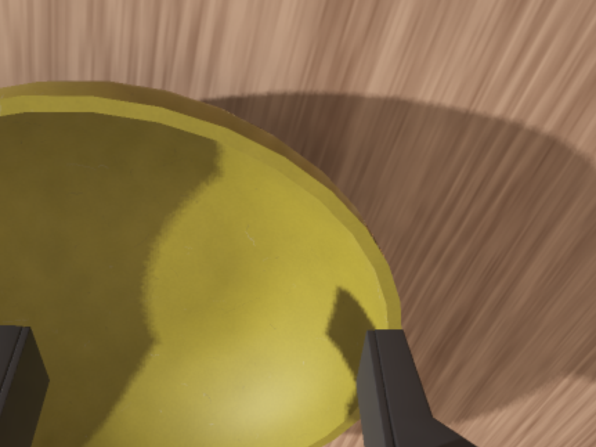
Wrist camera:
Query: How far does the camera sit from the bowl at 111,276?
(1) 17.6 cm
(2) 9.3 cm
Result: 1
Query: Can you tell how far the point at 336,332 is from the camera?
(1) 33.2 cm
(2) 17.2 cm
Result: 2
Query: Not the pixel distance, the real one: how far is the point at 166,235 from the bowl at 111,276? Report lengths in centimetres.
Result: 2.3 cm
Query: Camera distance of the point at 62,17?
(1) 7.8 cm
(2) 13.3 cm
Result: 2
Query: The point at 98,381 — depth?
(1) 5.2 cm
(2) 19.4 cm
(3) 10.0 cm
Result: 2
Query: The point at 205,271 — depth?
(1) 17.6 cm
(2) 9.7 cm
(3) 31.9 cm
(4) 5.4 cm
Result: 1
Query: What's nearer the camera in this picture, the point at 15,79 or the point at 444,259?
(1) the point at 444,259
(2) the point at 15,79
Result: 2
